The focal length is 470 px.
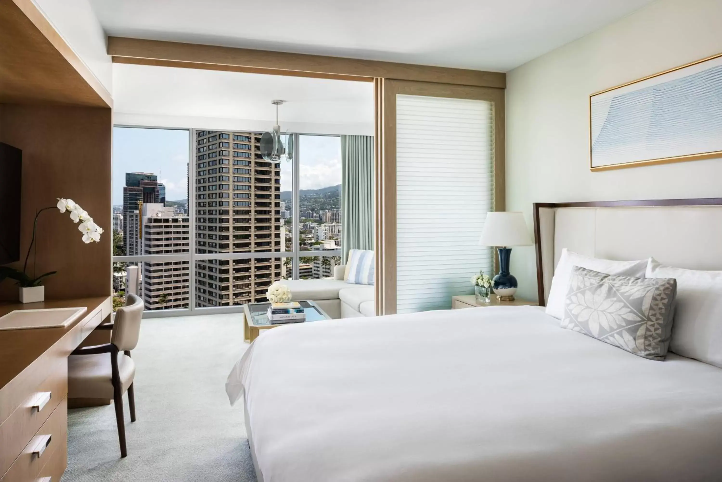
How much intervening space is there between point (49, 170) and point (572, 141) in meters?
3.74

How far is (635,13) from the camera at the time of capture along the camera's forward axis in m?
2.97

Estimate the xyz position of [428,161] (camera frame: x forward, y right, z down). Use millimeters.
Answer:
(4156, 603, -706)

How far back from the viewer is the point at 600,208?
123 inches

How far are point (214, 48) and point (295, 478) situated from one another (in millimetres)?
3207

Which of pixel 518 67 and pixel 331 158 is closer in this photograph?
pixel 518 67

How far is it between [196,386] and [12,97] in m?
2.31

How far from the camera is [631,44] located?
3.00m

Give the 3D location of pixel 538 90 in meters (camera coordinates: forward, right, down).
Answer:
(3.88, 1.47, -1.24)

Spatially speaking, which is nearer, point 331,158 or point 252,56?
point 252,56

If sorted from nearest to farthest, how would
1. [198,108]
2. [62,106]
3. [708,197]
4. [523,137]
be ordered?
[708,197] → [62,106] → [523,137] → [198,108]

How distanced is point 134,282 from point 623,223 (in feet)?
18.5

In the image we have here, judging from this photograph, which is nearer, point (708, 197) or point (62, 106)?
point (708, 197)

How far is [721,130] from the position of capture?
8.04 feet

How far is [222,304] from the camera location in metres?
6.51

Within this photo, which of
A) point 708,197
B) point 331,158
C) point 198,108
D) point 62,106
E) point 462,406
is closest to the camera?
point 462,406

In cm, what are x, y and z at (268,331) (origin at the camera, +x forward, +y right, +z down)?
(258, -51, 50)

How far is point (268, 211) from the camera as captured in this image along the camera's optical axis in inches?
263

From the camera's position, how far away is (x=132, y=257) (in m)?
6.04

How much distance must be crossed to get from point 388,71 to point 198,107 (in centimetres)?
264

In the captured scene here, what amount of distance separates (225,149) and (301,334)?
15.0 ft

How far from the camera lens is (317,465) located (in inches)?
50.1

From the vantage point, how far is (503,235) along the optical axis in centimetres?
365
